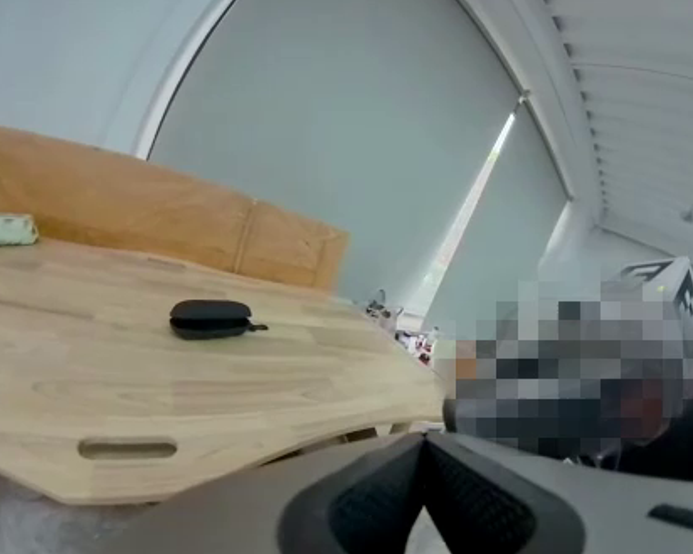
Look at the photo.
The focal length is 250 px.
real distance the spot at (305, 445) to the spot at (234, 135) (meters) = 1.05
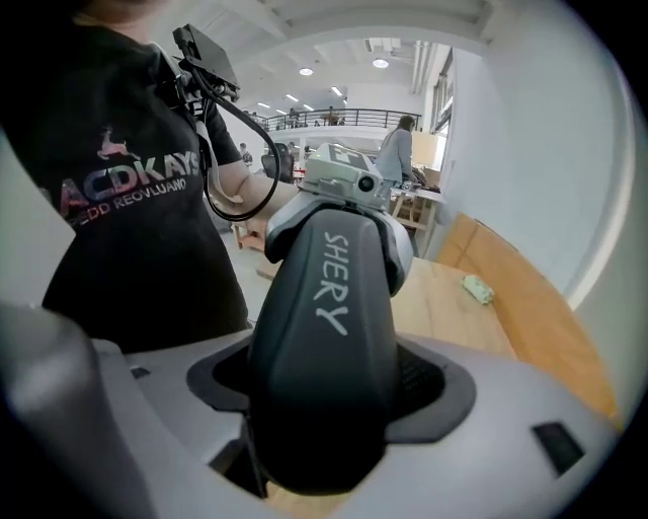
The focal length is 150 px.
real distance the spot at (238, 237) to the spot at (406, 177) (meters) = 2.20
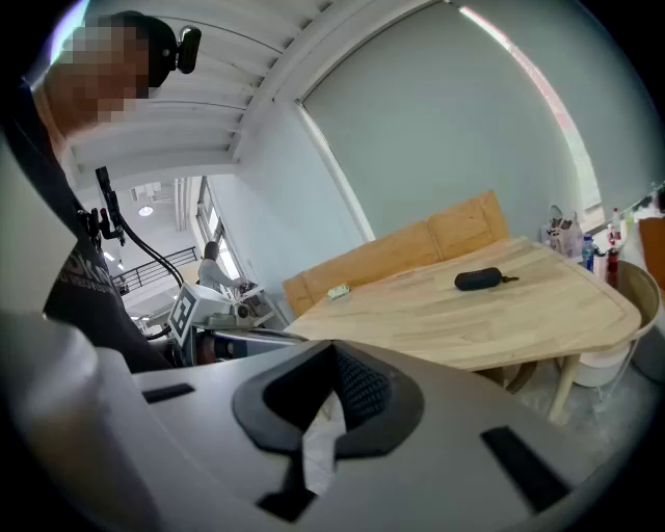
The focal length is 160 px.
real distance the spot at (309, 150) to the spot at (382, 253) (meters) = 1.01
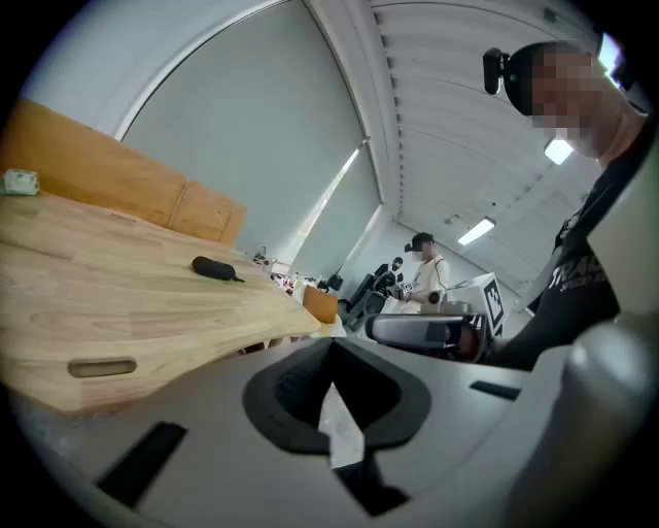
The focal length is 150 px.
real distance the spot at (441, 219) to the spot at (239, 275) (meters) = 3.94
